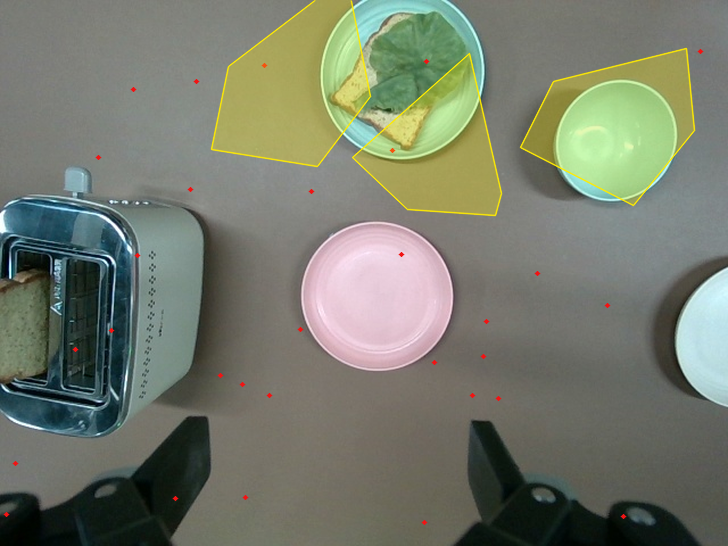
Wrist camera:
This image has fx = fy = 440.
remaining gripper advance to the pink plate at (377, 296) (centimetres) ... 43.4
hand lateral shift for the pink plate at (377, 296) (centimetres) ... 2.2 to the right
